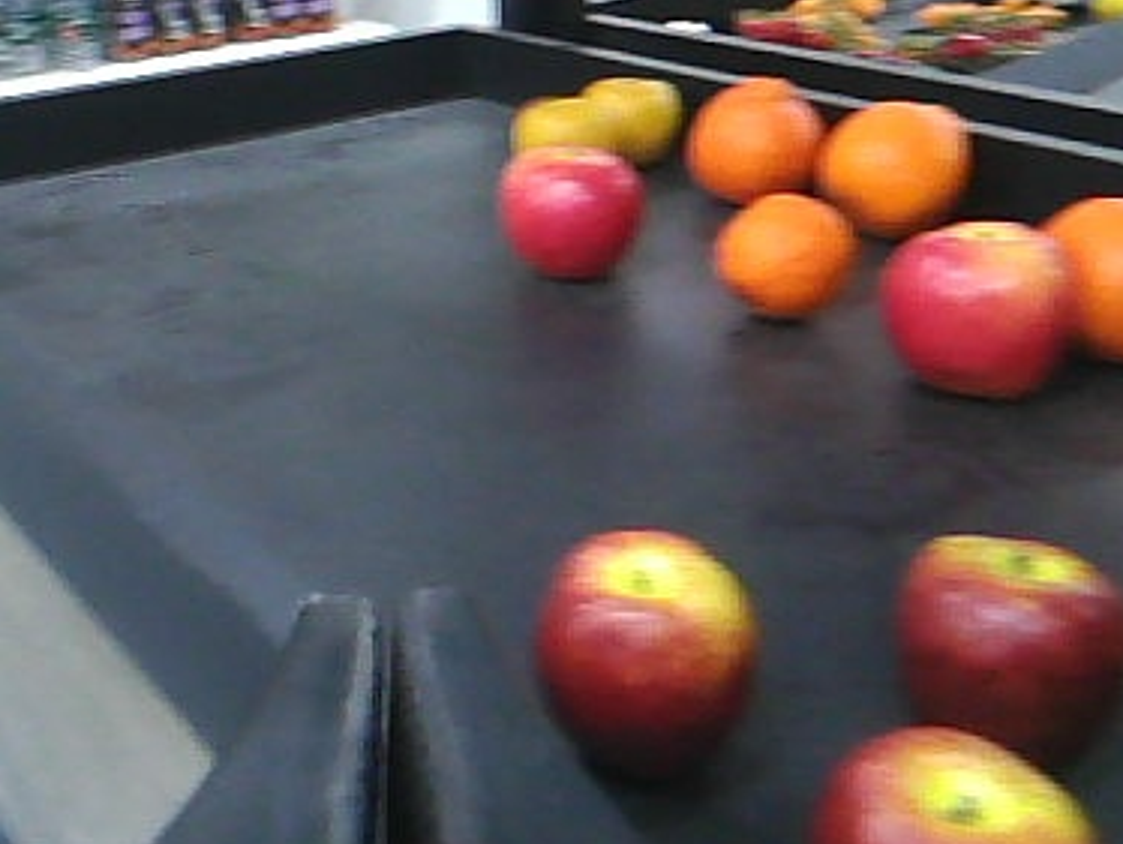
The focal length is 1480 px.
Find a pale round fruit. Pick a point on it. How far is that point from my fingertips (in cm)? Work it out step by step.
Where the fingertips would meet: pixel (379, 710), depth ≈ 12.0 cm
Pale round fruit: pixel (644, 103), depth ≈ 122.4 cm
Ahead = object depth - fingertip depth = 122.4 - 12.0 = 110.4 cm
Right of the fingertips ≈ 21.9 cm
Down from the fingertips ≈ -22.5 cm
Total distance = √(ahead² + right² + down²) = √(110.4² + 21.9² + (-22.5)²) = 114.8 cm
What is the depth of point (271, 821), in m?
0.082
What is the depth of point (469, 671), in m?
0.102
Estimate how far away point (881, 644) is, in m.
0.600
